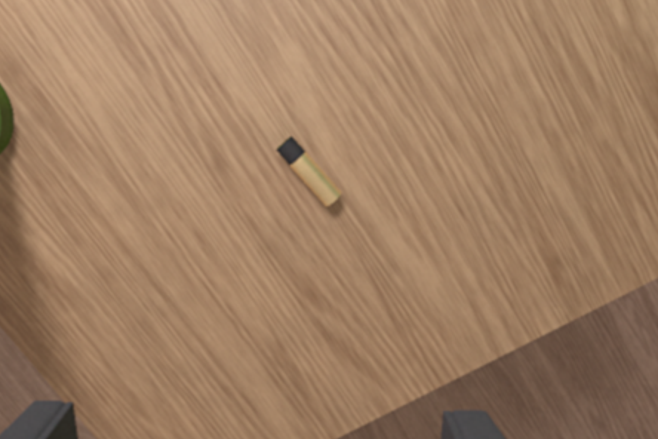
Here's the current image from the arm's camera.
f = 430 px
The axial distance from the jaws to the battery is 286 mm.
Projected onto the approach axis, the distance from the fingertips to the point at x=51, y=60 comes to 304 mm.
The point at x=116, y=199 lies ahead of the gripper tips, along the gripper axis, by 305 mm.
